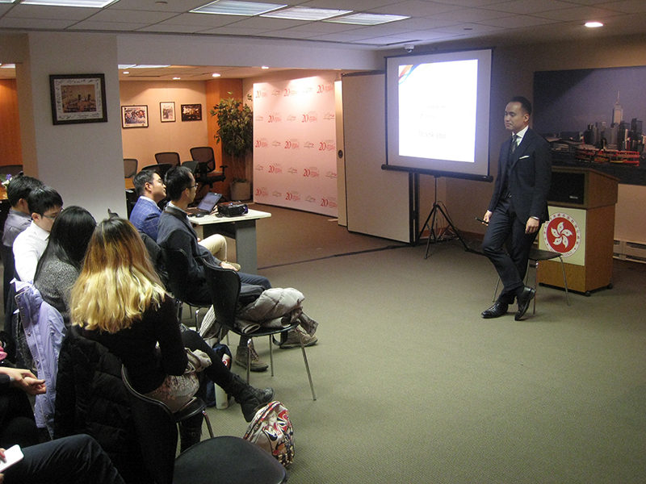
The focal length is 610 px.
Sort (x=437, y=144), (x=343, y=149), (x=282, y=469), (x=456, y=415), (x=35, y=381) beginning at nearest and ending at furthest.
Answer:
(x=282, y=469) < (x=35, y=381) < (x=456, y=415) < (x=437, y=144) < (x=343, y=149)

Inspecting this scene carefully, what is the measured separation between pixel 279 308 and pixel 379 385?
0.82 m

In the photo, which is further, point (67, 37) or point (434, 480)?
point (67, 37)

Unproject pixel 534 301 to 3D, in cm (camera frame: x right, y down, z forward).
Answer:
(174, 49, 504)

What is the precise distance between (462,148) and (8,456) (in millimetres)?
5717

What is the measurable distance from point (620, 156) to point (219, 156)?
9050 millimetres

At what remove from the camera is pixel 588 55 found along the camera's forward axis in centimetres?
659

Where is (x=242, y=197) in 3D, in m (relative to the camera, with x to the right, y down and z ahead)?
(-1.69, -0.94, 12.85)

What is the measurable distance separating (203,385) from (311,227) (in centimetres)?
655

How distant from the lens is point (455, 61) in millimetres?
6605

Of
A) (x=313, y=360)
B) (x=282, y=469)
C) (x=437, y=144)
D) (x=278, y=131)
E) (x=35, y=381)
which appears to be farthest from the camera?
(x=278, y=131)

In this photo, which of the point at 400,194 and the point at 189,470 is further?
the point at 400,194

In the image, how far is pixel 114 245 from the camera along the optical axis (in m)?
2.35

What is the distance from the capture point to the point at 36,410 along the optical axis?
2.72m

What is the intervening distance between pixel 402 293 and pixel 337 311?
82 centimetres

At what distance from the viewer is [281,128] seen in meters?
11.6

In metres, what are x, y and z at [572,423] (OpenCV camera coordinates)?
(1.32, 0.96, 3.24)

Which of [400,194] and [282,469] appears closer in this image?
[282,469]

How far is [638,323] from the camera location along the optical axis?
15.5 ft

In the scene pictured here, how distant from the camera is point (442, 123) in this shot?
6926 millimetres

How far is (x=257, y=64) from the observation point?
22.9 ft

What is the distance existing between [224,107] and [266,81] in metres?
1.07

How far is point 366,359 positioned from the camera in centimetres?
419
